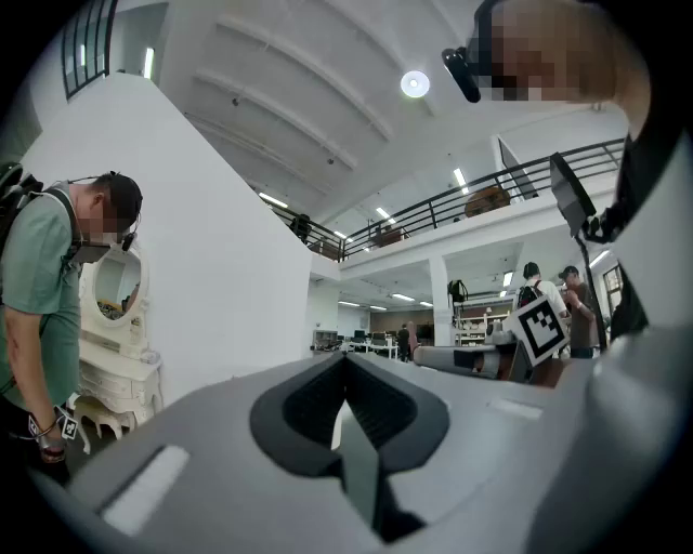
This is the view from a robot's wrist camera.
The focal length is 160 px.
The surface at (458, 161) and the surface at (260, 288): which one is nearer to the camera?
It looks like the surface at (260, 288) is nearer.
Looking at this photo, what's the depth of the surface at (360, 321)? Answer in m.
Close to 7.23 metres.
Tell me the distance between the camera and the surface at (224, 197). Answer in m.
1.32 metres or so.
